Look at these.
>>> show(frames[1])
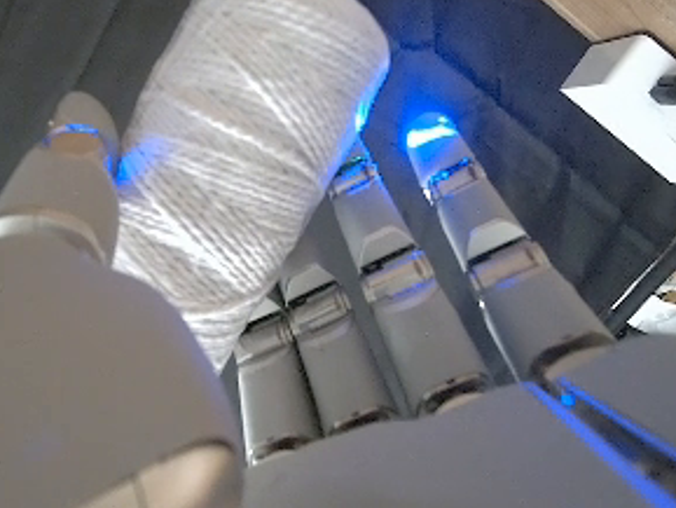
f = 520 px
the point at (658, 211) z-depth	66.7 cm.
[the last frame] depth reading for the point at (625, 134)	54.1 cm.
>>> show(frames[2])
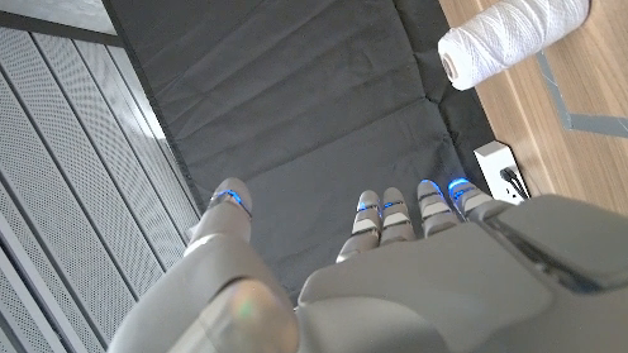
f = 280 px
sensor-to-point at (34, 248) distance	108.3 cm.
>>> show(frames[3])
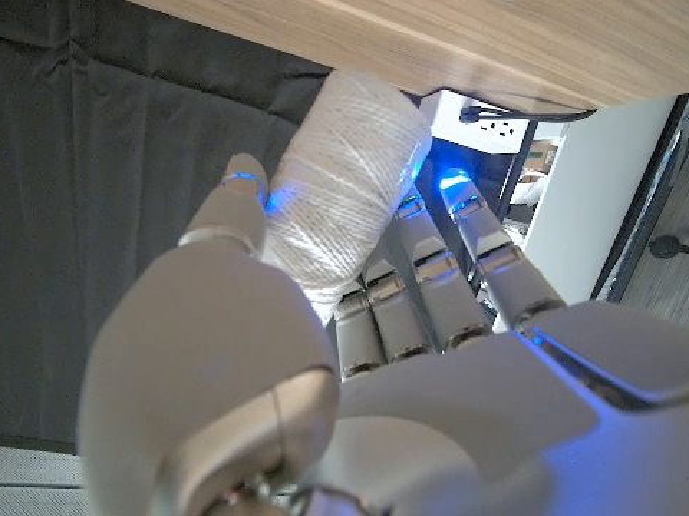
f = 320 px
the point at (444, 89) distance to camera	44.6 cm.
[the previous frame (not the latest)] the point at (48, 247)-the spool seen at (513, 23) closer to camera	The spool seen at (513, 23).
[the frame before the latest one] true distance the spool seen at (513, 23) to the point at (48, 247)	154.2 cm.
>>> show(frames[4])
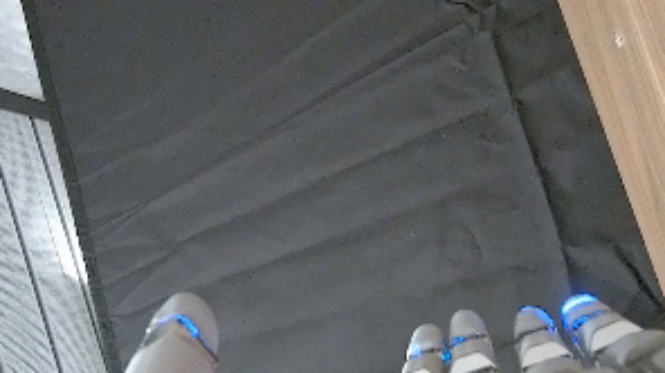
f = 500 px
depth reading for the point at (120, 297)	88.0 cm.
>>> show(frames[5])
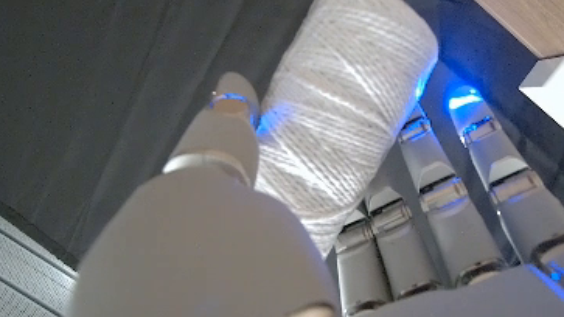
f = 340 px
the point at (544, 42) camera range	41.7 cm.
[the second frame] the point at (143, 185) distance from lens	160.4 cm.
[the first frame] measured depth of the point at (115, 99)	59.6 cm.
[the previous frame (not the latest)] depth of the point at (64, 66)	99.8 cm.
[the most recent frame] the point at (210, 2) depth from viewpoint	64.6 cm.
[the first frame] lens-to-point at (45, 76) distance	58.4 cm.
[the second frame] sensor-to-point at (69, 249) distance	117.2 cm.
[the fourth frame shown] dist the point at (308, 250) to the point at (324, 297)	7.1 cm.
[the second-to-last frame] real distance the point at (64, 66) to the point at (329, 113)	56.8 cm.
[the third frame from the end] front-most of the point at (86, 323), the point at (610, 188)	The point at (86, 323).
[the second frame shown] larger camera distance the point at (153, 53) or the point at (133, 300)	The point at (133, 300).
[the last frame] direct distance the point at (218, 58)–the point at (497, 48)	47.1 cm.
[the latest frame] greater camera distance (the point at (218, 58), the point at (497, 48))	The point at (218, 58).
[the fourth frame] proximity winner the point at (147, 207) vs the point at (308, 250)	The point at (308, 250).
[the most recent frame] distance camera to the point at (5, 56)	77.9 cm.
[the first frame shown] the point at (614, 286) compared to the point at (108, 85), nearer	The point at (108, 85).
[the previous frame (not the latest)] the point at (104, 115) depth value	94.3 cm.
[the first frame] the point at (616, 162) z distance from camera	64.2 cm.
